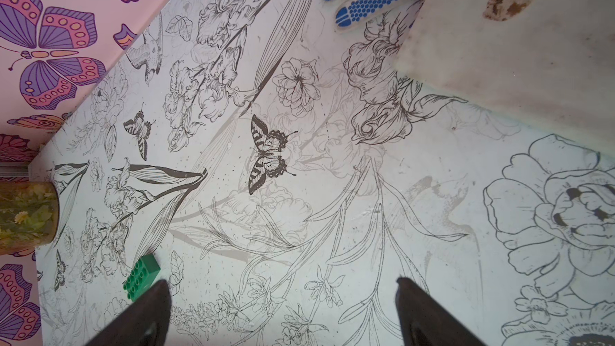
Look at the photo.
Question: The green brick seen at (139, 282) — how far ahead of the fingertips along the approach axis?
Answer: 175 mm.

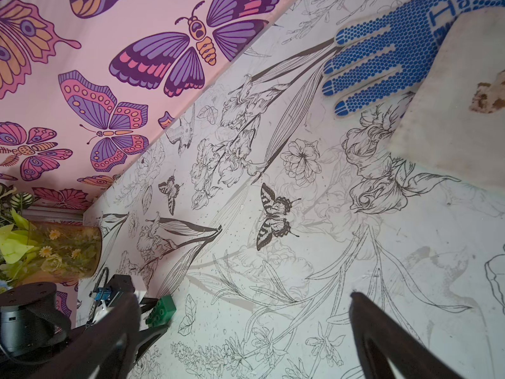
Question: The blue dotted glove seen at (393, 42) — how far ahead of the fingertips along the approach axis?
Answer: 221 mm.

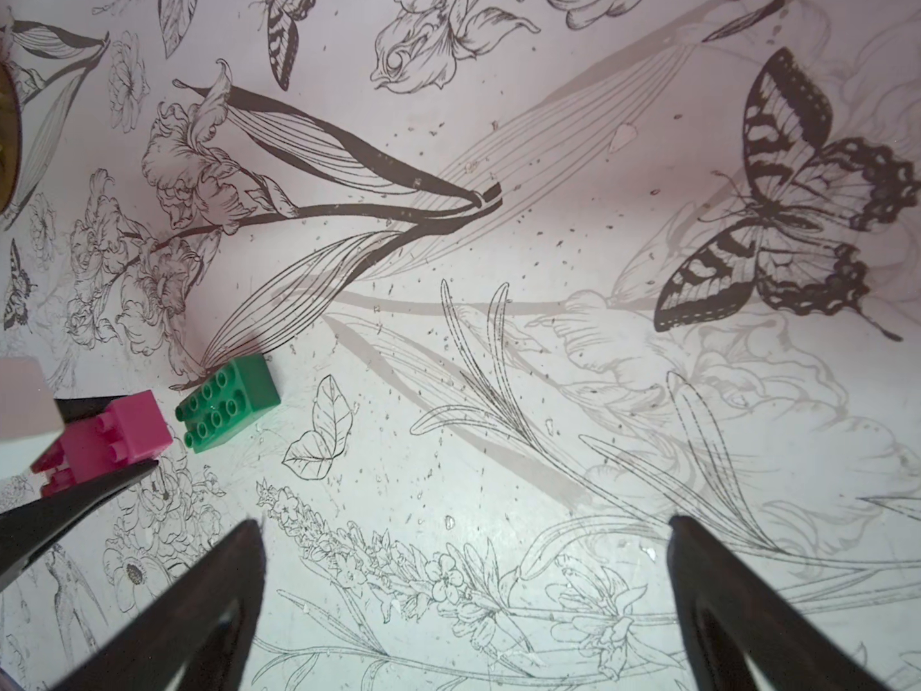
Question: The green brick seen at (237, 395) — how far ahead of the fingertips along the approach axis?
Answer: 132 mm.

